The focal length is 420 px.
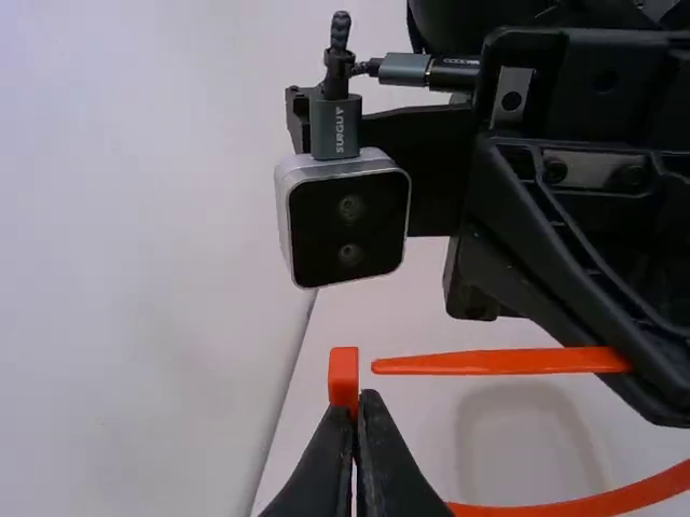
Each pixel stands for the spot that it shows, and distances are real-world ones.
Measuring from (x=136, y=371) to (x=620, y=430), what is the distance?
51.3 cm

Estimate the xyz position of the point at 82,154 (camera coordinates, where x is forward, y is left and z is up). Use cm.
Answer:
(42.5, 27.7, 11.0)

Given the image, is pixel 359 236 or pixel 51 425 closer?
pixel 359 236

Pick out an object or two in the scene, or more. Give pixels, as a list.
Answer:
- cable tie (496, 364)

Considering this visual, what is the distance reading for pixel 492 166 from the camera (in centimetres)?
11.8

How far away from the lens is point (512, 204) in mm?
111

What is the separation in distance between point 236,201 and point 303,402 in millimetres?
337

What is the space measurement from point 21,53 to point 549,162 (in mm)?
484

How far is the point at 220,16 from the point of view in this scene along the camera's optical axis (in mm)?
793

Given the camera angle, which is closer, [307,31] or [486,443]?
[486,443]

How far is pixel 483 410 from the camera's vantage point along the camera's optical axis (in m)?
0.52

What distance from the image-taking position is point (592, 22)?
0.18 metres

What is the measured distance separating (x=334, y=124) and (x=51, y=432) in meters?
0.36

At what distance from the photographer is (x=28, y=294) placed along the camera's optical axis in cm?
34.4

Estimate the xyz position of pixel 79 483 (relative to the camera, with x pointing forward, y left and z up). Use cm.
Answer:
(34.4, 22.7, -18.2)

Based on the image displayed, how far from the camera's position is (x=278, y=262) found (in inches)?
30.49

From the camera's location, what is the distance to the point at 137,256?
0.47m

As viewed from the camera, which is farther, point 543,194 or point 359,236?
point 359,236
